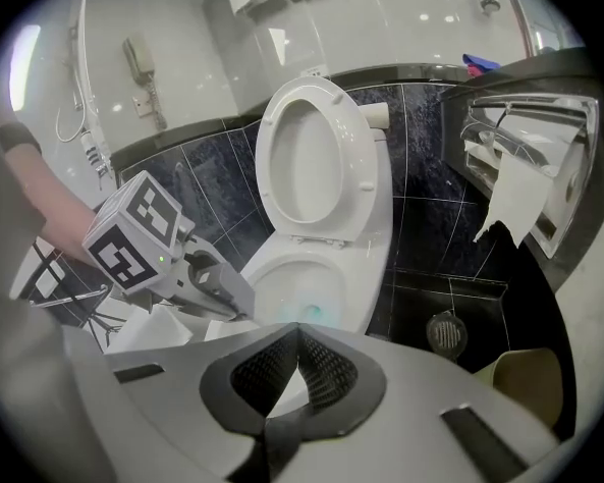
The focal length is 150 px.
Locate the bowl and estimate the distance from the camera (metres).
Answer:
(313, 276), 0.517 metres

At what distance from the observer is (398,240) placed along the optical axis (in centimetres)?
65.1

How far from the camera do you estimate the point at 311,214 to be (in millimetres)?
455

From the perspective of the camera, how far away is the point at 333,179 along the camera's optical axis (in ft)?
1.237

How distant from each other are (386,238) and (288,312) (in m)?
0.413

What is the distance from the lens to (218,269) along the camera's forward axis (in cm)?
17.6

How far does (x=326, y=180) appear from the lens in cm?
39.3

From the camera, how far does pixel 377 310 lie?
2.162 ft

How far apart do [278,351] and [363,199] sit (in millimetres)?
338

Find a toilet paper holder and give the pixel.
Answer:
(518, 118)

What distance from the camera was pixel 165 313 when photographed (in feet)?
1.426

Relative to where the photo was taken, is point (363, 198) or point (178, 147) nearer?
point (363, 198)

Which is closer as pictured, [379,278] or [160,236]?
[160,236]

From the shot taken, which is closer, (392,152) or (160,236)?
(160,236)

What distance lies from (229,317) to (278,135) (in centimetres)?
43.5

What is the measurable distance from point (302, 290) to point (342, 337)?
0.486 metres

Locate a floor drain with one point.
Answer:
(444,332)

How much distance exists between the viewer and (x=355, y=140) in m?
0.281

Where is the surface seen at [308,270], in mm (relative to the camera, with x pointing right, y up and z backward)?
(21, -99, -517)

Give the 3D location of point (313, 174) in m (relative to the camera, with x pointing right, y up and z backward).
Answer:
(0.032, 0.187, -0.410)
